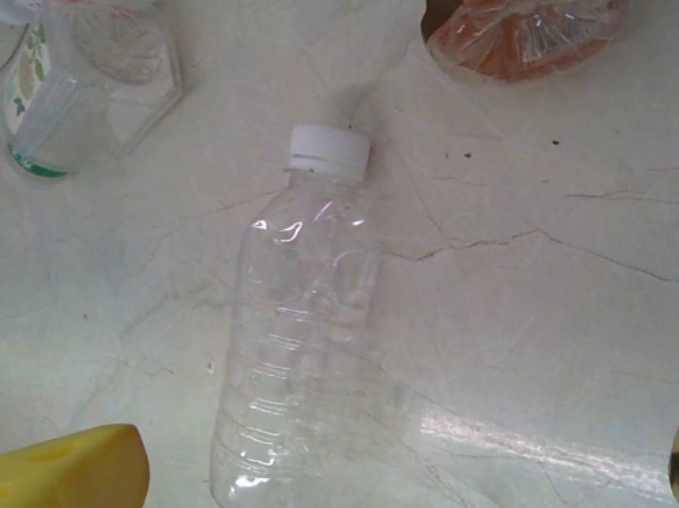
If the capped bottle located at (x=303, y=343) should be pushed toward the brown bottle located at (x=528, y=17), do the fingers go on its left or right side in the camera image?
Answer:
left
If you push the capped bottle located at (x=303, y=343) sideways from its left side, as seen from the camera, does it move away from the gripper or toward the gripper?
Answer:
toward the gripper
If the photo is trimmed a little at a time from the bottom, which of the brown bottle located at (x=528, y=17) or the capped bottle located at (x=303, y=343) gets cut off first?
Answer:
the capped bottle
